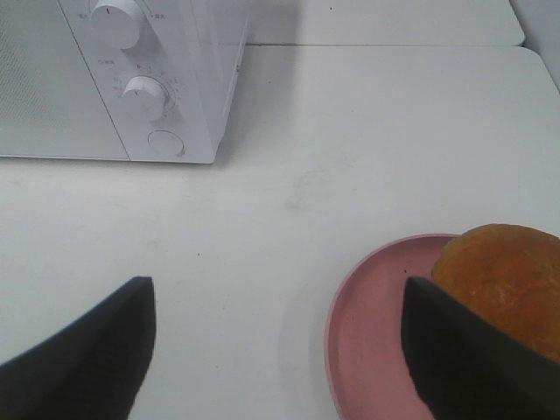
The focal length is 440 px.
Would pulling the pink plate at (372, 387) to the right bring it closer to the centre of the photo?

No.

If this picture were rotated 90 degrees clockwise, which of the timer knob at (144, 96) or the round button at (117, 19) would be further left?

The timer knob.

Scanning this photo from bottom to top, which do you reach first, the timer knob or the round button at (117, 19)?

The timer knob.

